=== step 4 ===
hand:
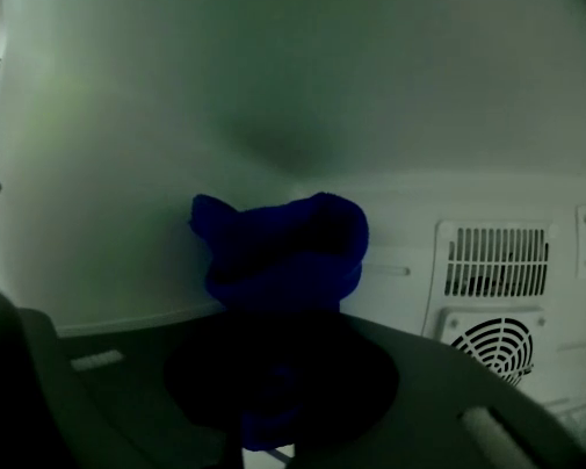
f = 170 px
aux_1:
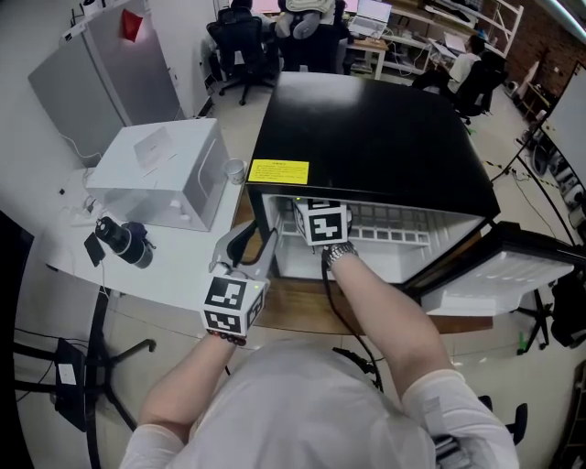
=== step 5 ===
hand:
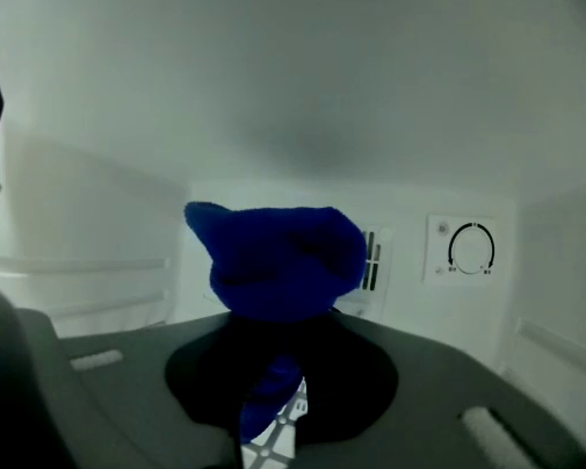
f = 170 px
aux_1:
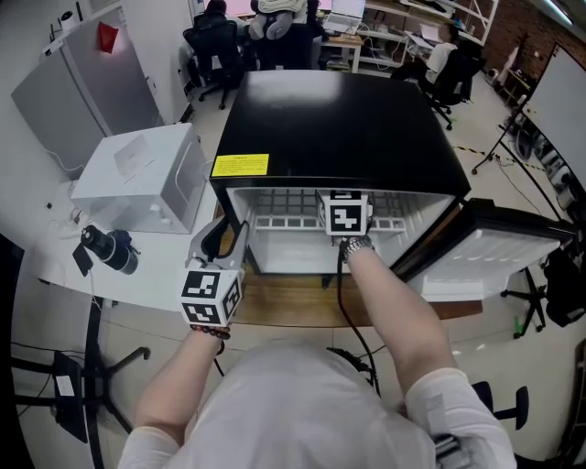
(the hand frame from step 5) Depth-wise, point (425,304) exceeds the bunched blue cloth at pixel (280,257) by 40 millimeters.
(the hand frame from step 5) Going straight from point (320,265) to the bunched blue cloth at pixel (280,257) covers 19 millimeters.
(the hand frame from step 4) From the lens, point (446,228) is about 100 millimeters away.
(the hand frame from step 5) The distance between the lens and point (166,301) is 184 millimeters.
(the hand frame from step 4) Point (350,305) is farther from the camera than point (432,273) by 26 millimeters.
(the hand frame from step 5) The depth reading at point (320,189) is 144 millimeters.
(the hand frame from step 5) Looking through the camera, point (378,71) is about 38 millimeters away.
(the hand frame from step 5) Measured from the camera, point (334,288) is 80 millimeters away.
